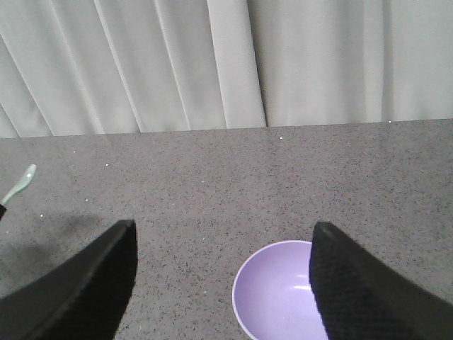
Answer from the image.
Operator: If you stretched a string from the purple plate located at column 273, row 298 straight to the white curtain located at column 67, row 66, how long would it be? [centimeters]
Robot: 72.5 centimeters.
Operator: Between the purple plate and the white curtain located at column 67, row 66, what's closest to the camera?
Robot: The purple plate.
